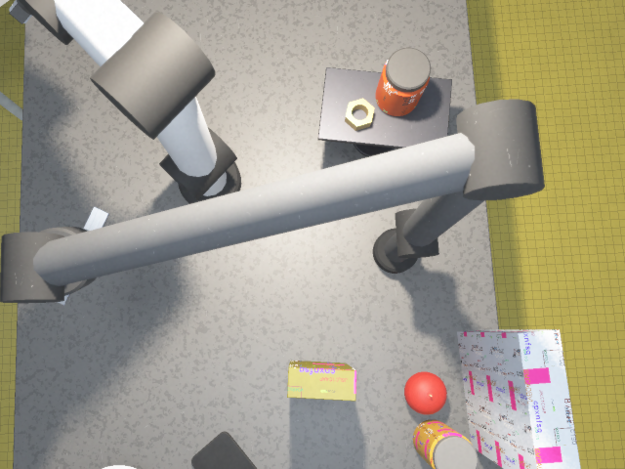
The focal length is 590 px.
Work out how far the jar at (443, 447) is from the camera's viewpoint. In cm, please. Tell me briefly. -> 81.0 cm from the camera.
Order the point at (527, 365) and the point at (326, 321) by distance to the camera: which is closest? Answer in a sentence. -> The point at (527, 365) is closer.
From where this photo was taken, how far away is the nut at (362, 106) in cm? Tell me briefly. -> Somewhere near 89.0 cm.
What's the distance from my viewpoint to the point at (474, 362) in cm? Tell me briefly. -> Estimated at 89.8 cm.
Calculate the distance from the jar at (443, 447) to the nut at (362, 106). In cm, please. Answer in a sentence. -> That's roughly 49.1 cm.
